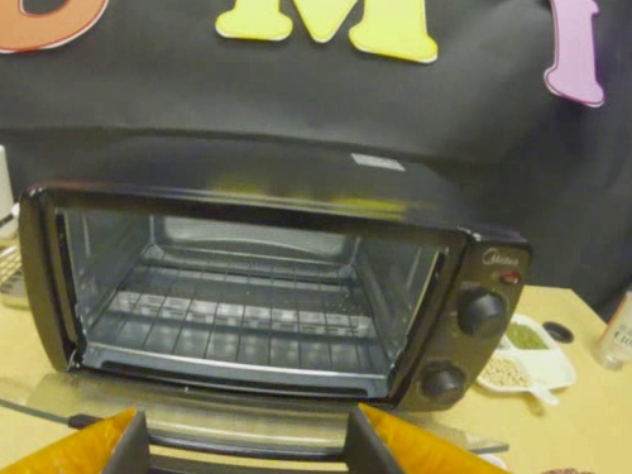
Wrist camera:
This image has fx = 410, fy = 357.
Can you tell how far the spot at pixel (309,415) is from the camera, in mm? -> 303 mm
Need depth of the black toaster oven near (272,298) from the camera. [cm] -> 39 cm
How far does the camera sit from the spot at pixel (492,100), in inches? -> 24 in
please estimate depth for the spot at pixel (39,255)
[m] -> 0.21 m
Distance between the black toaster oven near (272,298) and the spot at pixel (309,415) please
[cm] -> 14 cm
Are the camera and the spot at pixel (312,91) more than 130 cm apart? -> no
